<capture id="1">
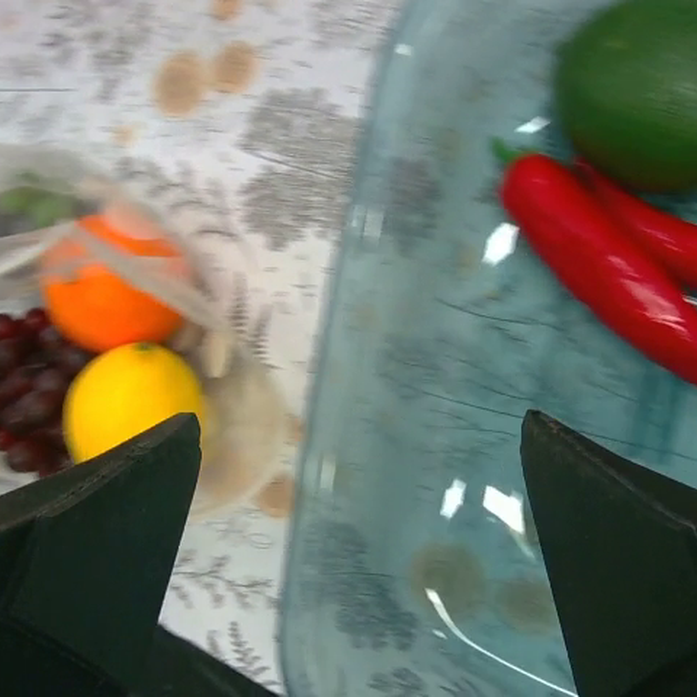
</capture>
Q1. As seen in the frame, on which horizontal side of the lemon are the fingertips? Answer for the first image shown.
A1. Right

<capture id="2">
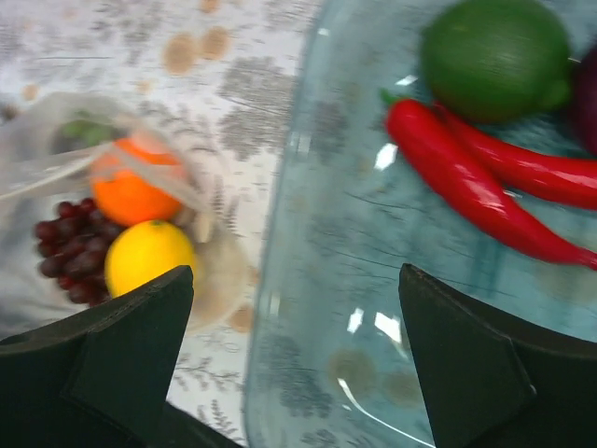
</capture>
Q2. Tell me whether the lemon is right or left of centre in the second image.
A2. Left

